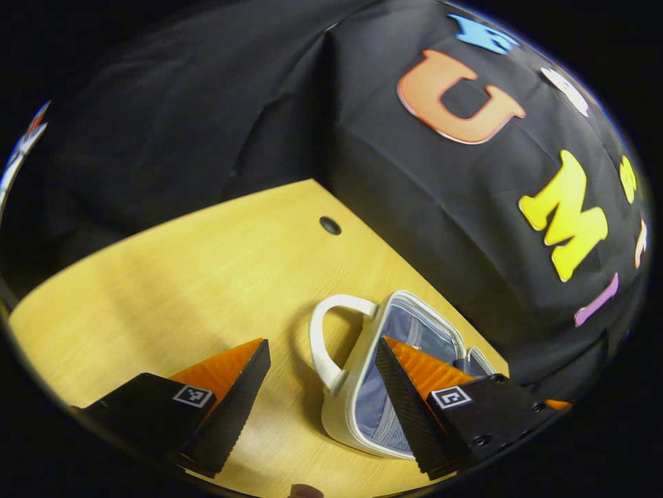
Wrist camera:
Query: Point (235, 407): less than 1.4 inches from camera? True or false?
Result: false
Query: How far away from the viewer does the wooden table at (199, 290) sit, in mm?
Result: 179 millimeters
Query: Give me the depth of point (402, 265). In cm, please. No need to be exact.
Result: 51 centimeters
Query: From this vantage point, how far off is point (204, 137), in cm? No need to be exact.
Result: 39 centimeters
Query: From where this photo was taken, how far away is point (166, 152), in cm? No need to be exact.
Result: 35 centimeters
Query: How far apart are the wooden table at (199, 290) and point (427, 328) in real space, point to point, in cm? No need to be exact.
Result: 33 centimeters
